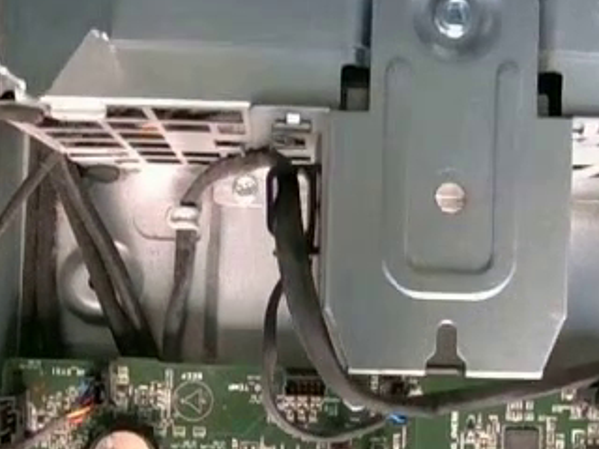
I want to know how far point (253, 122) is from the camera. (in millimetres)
Its depth is about 168 mm.
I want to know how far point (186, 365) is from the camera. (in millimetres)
Its depth is about 226 mm.
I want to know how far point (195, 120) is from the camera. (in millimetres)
Its depth is about 168 mm.
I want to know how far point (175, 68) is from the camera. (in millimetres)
Its depth is about 151 mm.
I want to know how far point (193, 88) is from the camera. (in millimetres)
Its depth is about 151 mm.
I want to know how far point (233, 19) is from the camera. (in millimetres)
Its depth is about 151 mm.
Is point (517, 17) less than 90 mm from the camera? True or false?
False
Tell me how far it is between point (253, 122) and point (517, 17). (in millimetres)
Just about 59 mm.
